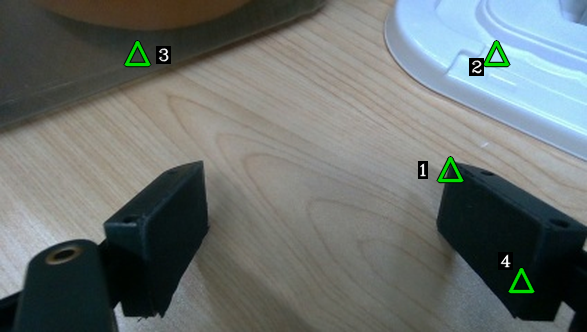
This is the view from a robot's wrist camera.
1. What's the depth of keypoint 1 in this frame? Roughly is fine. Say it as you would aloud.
eight centimetres
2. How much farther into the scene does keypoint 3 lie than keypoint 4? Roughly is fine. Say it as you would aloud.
seven centimetres
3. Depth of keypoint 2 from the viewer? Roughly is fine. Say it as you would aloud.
thirteen centimetres
